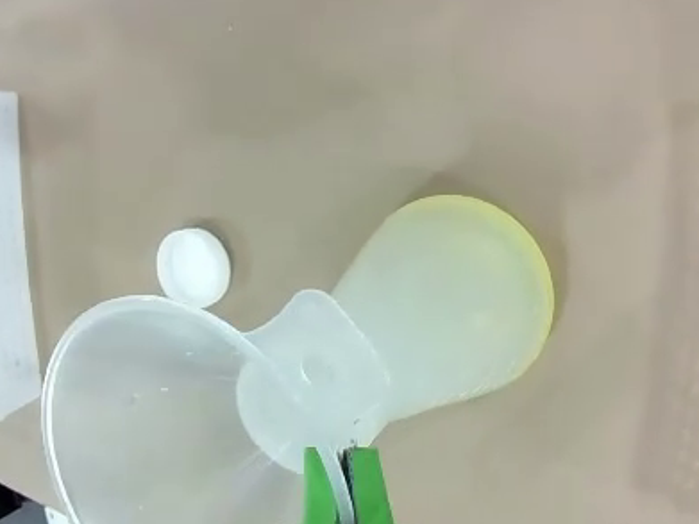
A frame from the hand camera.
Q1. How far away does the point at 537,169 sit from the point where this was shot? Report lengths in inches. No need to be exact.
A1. Approximately 12 in.

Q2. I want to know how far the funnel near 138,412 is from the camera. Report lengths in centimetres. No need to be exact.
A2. It's 17 cm away.

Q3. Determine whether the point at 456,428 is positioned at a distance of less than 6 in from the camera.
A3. no

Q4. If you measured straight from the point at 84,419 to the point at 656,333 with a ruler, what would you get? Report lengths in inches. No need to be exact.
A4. Roughly 10 in.

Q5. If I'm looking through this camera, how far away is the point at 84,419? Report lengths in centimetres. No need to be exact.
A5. That's 17 cm.

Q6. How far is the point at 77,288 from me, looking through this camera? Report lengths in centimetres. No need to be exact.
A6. Estimated at 48 cm.

